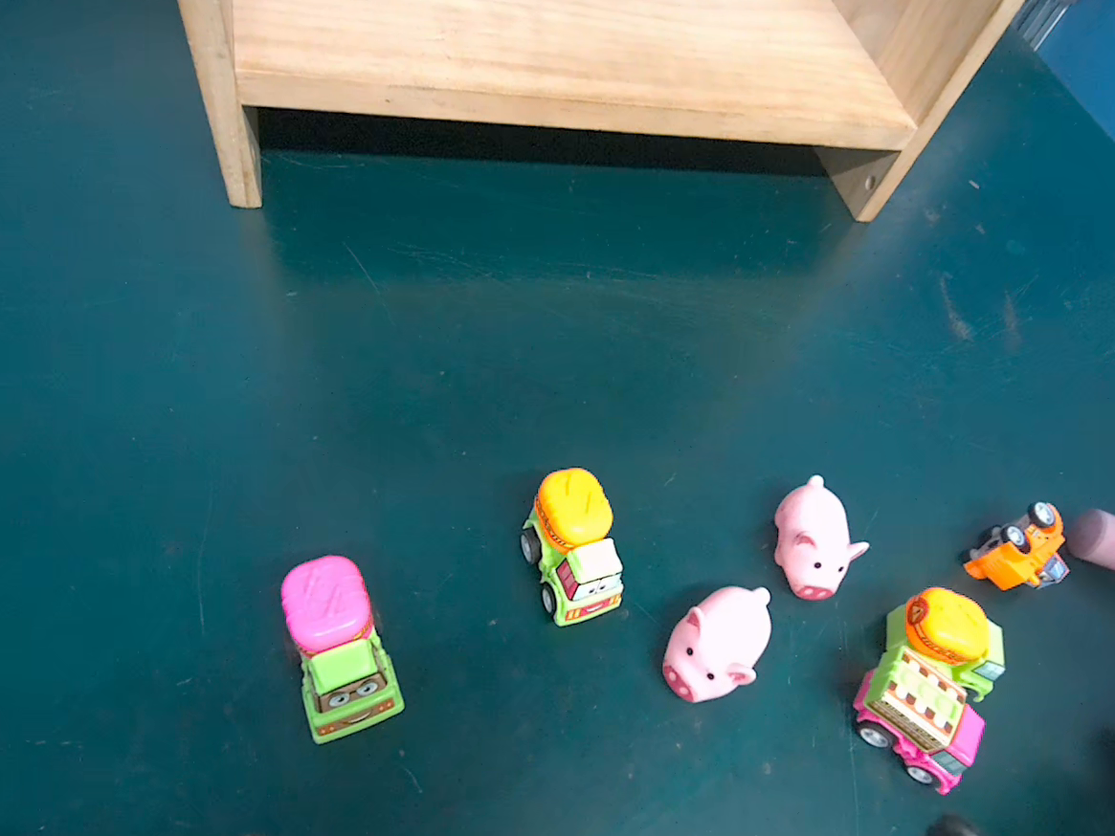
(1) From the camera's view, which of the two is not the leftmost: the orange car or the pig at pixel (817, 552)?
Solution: the orange car
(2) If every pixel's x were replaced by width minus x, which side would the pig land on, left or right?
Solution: left
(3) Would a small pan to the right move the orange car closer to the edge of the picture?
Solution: no
